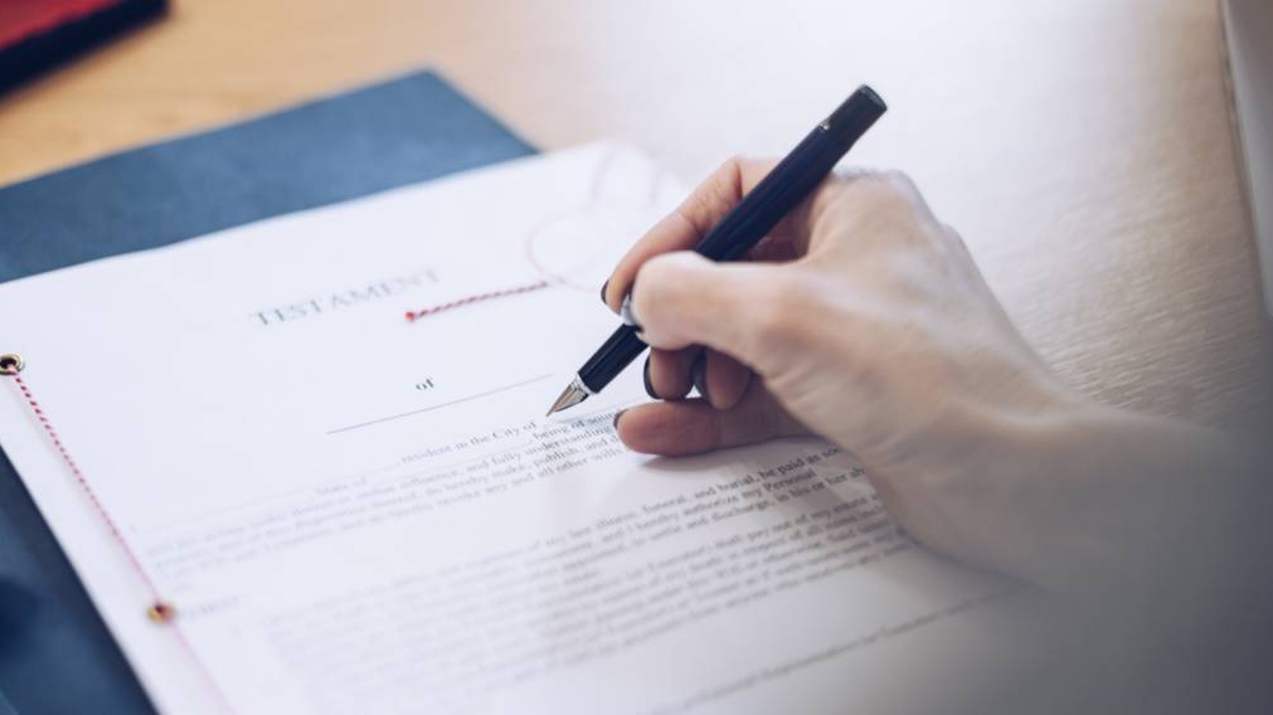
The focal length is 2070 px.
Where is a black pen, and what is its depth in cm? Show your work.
Location: (742, 228)
Opposite edges: (548, 413), (878, 96)
Span in pixels = √((878 - 548)² + (413 - 96)²) = 458 px
Real span ≈ 12.6 cm
Depth = focal length × real span / span in pixels = 2070 × 12.6 / 458 = 56.9 cm
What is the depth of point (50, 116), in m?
0.732
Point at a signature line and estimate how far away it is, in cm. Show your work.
Location: (437, 405)
Opposite edges: (328, 433), (550, 377)
Span in pixels = √((550 - 328)² + (433 - 377)²) = 229 px
Real span ≈ 6.4 cm
Depth = focal length × real span / span in pixels = 2070 × 6.4 / 229 = 57.9 cm
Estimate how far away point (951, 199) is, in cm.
69.6
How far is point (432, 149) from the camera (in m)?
0.726
